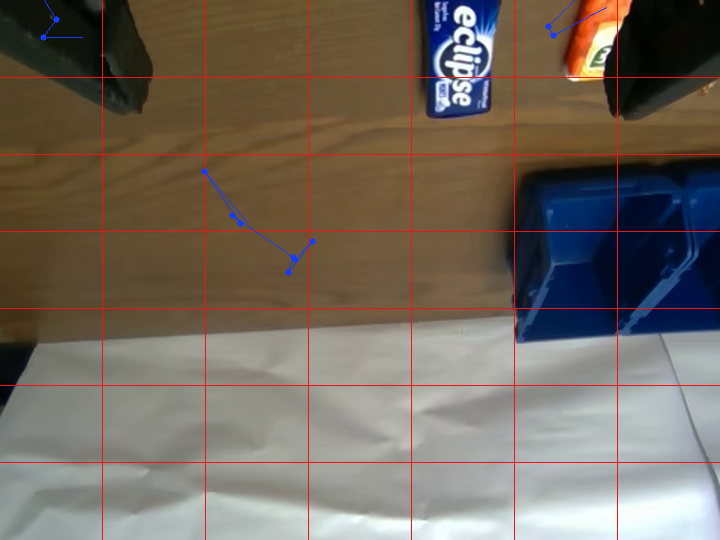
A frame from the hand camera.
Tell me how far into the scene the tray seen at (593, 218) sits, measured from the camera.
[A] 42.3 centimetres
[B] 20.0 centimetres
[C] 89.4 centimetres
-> [A]
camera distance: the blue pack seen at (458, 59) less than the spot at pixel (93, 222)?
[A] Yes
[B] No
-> [A]
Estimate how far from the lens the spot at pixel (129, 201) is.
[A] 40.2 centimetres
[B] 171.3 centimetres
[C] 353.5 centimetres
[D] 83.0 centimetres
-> [A]
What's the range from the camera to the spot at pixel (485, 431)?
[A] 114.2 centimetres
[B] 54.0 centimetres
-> [B]
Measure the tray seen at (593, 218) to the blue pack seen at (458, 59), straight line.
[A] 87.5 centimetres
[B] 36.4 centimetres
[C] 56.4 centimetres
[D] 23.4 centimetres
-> [D]
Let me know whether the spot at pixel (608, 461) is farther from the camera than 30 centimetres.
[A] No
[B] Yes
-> [B]
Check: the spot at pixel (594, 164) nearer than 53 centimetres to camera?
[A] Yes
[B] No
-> [A]
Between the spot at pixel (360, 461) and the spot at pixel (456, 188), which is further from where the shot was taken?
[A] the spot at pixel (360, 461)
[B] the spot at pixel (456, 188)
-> [A]
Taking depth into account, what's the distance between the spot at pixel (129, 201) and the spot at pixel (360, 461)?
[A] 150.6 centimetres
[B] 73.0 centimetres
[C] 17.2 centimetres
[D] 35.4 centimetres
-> [D]
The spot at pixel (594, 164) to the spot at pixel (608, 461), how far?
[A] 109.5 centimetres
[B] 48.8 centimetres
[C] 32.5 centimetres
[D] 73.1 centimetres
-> [C]
